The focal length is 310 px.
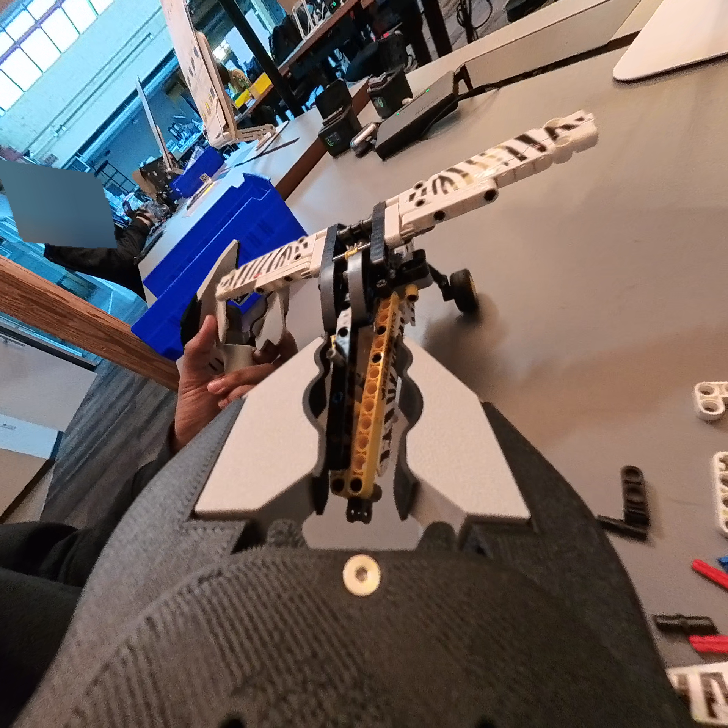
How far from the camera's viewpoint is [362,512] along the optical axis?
11.0 cm

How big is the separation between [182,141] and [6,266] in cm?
462.1

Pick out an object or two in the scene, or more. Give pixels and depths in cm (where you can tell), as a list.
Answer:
- plane (346,268)
- counter (551,315): 20.0 cm
- blue bin (254,217): 41.7 cm

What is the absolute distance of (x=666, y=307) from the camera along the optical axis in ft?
0.54

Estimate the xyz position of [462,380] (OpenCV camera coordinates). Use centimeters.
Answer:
(6.9, 1.1, 21.3)

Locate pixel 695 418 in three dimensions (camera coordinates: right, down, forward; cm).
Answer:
(14.9, 2.5, 13.7)

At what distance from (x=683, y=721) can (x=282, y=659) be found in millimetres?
53

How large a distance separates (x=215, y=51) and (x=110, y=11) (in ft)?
4.50

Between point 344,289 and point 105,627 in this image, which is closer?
point 105,627

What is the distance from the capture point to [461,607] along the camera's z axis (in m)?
0.05

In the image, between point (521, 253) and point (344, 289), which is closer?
point (344, 289)

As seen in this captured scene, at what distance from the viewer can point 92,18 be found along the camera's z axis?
419.8 cm

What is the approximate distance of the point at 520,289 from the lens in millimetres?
223

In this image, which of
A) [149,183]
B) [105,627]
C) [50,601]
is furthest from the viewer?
[149,183]

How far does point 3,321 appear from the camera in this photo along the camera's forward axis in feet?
12.37

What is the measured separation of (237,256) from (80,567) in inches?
12.22

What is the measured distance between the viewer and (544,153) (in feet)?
0.41

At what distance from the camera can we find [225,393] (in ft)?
0.81
